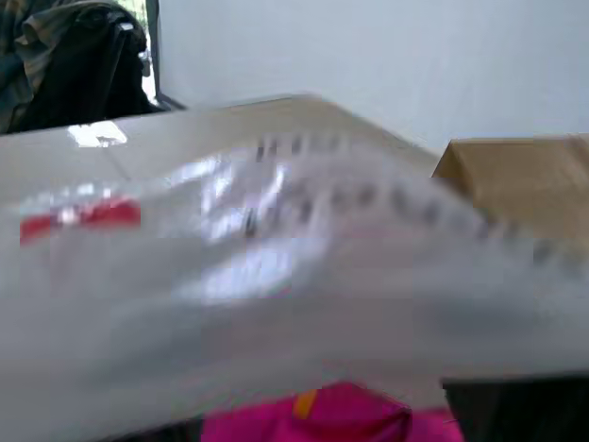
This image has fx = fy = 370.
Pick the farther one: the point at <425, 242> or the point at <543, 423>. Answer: the point at <425, 242>
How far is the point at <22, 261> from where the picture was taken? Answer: 9.8 centimeters
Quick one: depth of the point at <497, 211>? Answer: 20.5 centimeters
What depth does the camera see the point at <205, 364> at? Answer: 7.4 centimeters
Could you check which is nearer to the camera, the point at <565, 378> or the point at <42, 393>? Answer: the point at <42, 393>
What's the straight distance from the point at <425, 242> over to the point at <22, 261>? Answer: 11.0 centimeters
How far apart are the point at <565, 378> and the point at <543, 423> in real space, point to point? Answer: 4.2 centimeters
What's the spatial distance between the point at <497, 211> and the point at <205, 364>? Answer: 18.7 centimeters
